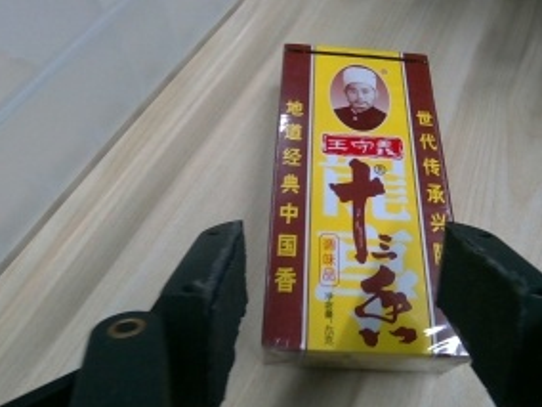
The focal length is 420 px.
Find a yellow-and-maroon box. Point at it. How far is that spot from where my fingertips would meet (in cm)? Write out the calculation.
Where the fingertips would meet: pixel (342, 255), depth ≈ 11.4 cm
Yellow-and-maroon box: pixel (361, 213), depth ≈ 13.0 cm
Forward = object depth - fingertip depth = 13.0 - 11.4 = 1.6 cm
Right of the fingertips ≈ 0.7 cm
Down from the fingertips ≈ -1.2 cm
Distance = sqrt(forward^2 + right^2 + down^2) = sqrt(1.6^2 + 0.7^2 + (-1.2)^2) = 2.1 cm
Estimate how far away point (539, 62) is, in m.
0.209
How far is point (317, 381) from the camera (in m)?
0.130
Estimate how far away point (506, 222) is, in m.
0.162
